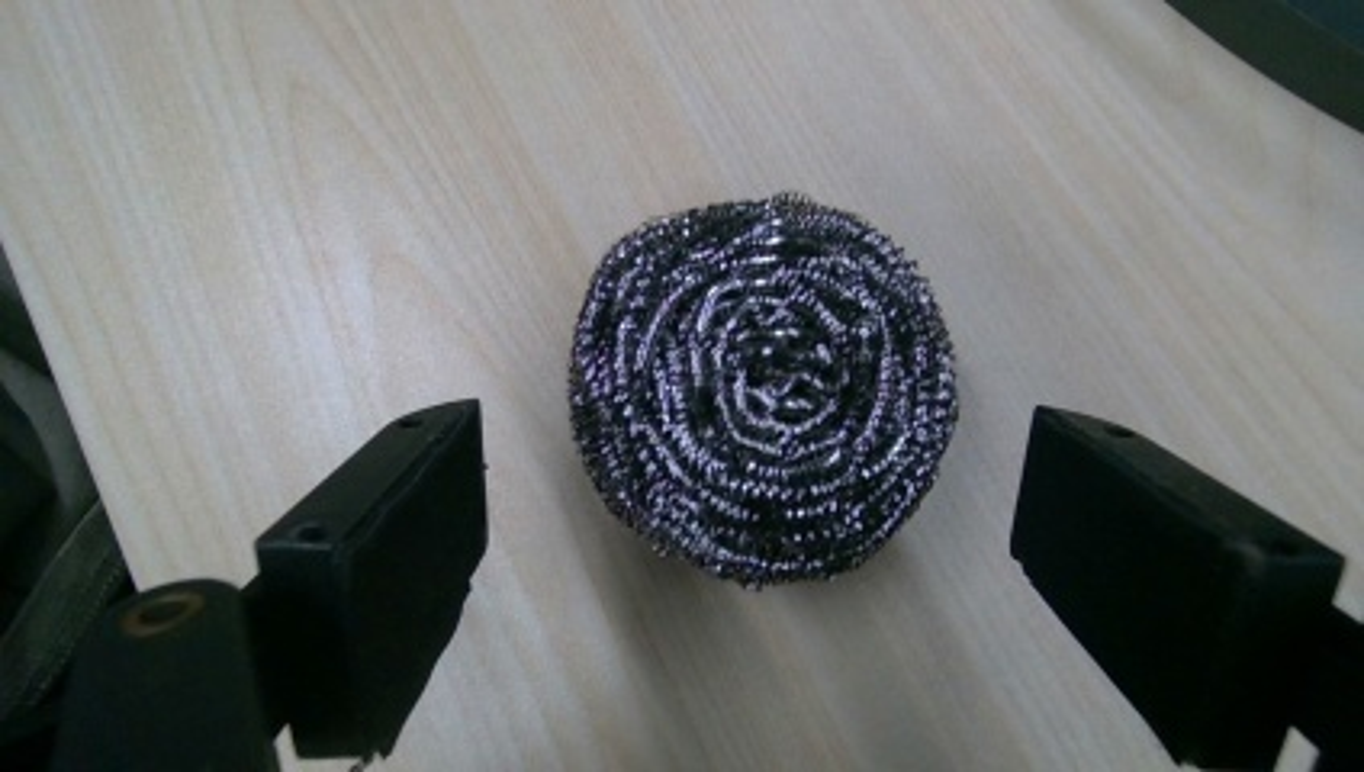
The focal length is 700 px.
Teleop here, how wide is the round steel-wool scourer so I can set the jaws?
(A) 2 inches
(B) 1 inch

A

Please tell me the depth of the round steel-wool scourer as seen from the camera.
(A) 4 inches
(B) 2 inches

A

